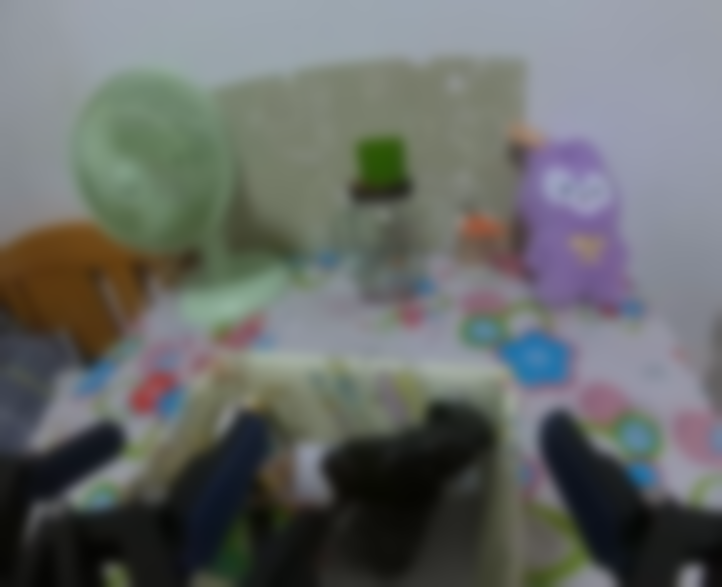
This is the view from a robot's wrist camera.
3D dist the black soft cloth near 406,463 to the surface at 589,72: 513mm
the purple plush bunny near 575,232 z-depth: 382mm
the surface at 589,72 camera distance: 384mm
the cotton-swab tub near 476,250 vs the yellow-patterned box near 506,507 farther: The cotton-swab tub
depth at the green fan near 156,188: 341mm
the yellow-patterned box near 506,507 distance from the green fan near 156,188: 390mm
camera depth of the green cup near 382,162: 387mm
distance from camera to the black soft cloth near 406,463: 177mm
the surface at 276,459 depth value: 240mm
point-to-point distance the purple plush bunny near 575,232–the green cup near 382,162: 228mm
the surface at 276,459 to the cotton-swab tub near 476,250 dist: 349mm
